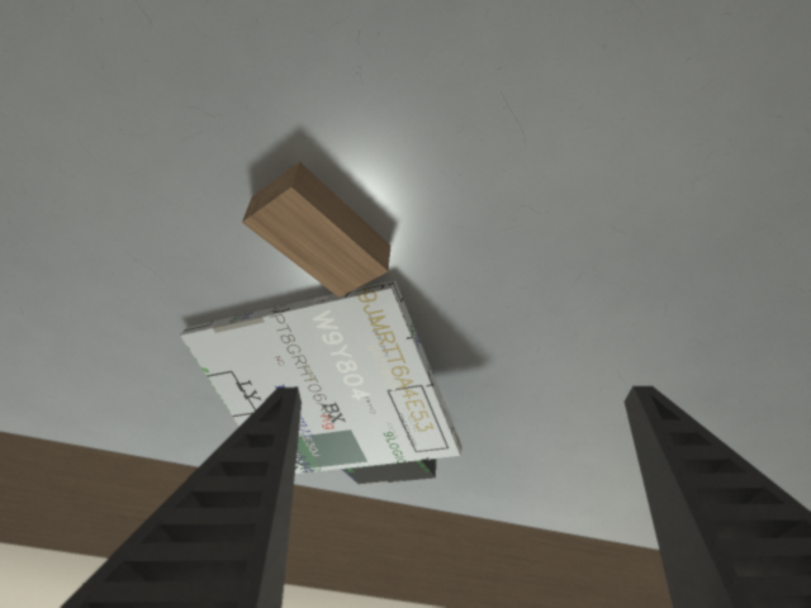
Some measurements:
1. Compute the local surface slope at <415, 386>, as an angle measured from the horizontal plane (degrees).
19
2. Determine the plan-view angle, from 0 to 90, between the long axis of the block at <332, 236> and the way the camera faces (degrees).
42
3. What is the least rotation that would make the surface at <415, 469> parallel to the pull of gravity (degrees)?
90
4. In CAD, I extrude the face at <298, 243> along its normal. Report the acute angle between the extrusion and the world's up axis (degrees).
0
